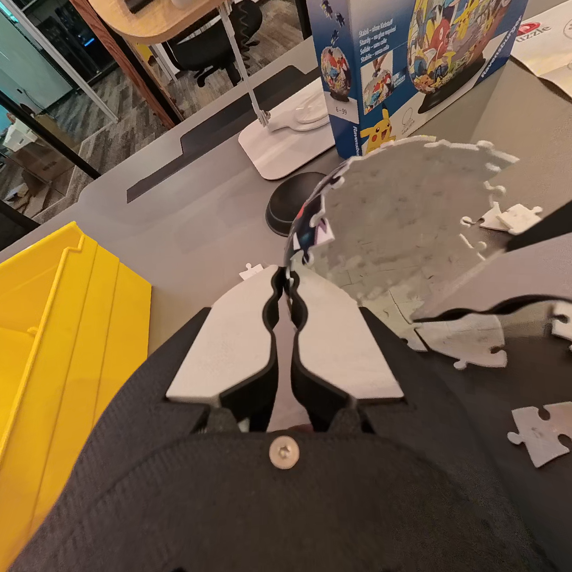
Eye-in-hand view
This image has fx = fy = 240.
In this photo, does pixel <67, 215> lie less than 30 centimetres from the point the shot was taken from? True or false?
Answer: false
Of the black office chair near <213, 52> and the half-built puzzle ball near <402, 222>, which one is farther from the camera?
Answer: the black office chair
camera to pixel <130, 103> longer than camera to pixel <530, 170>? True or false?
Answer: true
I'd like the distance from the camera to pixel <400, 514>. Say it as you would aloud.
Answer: four centimetres
